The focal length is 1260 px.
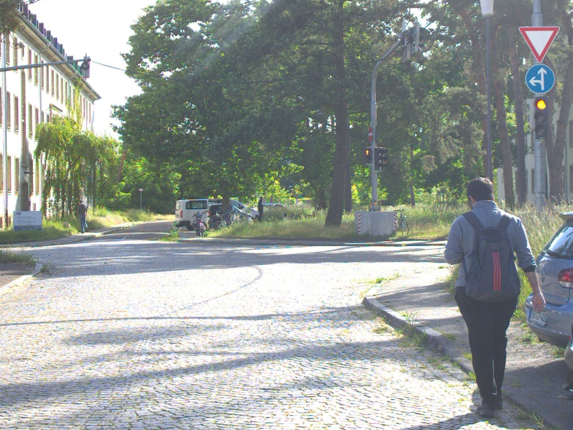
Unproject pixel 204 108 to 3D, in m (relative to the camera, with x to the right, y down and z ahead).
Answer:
(-4.45, -5.75, 68.15)

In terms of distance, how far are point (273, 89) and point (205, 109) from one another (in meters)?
11.6

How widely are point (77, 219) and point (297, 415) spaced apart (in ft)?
194

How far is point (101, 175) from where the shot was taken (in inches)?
3040

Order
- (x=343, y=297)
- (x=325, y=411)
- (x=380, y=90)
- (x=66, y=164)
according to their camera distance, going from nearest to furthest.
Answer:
(x=325, y=411) → (x=343, y=297) → (x=380, y=90) → (x=66, y=164)

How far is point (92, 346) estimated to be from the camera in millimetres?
13299

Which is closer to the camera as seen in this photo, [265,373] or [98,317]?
[265,373]

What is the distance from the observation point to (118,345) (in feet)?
44.0

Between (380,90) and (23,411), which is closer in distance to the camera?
(23,411)

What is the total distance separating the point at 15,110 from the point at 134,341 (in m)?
55.5

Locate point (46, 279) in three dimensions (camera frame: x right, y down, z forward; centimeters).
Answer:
(-500, 134, 2621)

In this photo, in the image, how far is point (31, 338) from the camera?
14183mm

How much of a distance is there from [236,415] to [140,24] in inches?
2467

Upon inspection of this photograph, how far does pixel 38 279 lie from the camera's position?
26.0 meters

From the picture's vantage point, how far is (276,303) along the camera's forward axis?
19159 millimetres

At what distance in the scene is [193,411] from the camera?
9.04m

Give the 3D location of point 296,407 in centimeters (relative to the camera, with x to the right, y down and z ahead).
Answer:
(7, 141, 930)

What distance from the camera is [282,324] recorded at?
1575 cm

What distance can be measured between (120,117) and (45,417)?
60.4m

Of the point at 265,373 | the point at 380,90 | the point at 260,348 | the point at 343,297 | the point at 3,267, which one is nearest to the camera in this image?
the point at 265,373

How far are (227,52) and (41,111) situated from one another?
56.8 feet

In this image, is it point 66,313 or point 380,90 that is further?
point 380,90

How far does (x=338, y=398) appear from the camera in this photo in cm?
970
